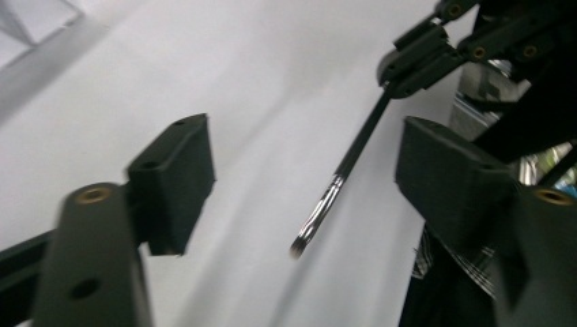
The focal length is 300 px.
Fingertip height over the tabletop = 9.4 centimetres
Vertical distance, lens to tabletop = 18.5 centimetres
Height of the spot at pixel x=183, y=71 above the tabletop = 0.0 centimetres
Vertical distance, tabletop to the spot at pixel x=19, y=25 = 2.0 centimetres
